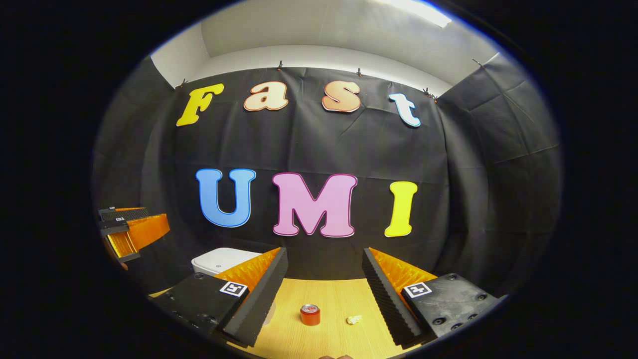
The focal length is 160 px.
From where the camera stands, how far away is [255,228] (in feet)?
2.037

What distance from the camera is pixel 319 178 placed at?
0.655 metres

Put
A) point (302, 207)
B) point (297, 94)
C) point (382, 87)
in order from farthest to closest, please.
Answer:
point (382, 87) > point (297, 94) > point (302, 207)

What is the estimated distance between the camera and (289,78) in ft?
2.458

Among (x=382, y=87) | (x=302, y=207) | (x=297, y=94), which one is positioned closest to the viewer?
(x=302, y=207)

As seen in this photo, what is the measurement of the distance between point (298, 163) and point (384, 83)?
902mm

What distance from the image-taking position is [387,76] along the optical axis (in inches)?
36.81

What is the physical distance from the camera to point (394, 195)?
2.235 feet

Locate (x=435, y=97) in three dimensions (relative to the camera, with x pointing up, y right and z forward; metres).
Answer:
(0.877, 1.020, 0.935)

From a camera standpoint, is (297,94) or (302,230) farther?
(297,94)

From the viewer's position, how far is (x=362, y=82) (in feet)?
2.649

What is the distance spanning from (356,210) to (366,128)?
0.455m

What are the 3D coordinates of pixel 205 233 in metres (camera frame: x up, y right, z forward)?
(-0.283, -0.589, 0.609)

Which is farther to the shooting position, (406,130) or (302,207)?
(406,130)

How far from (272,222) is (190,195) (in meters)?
0.459

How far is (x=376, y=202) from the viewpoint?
66.9cm

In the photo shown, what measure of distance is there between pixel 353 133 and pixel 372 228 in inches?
19.94

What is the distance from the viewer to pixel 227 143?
639 millimetres

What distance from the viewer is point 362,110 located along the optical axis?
0.745m

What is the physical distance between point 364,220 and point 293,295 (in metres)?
0.496

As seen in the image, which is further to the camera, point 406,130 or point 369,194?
point 406,130

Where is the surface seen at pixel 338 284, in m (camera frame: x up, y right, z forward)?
(-0.558, 0.082, 0.629)

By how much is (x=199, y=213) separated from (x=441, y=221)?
4.237 feet
